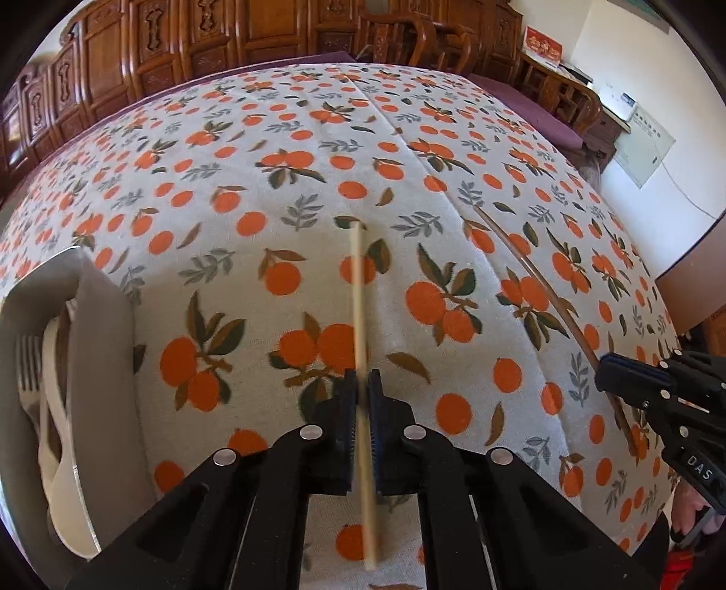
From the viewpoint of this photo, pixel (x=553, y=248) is 19 cm away.
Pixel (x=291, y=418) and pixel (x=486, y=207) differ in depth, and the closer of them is pixel (x=291, y=418).
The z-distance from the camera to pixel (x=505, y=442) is 12 cm.
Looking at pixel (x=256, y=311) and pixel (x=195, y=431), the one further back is pixel (x=256, y=311).
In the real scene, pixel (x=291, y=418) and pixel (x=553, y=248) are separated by 23 cm, point to point.
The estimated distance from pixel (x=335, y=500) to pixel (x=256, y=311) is 10 cm.
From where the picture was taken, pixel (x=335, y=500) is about 10 cm away.
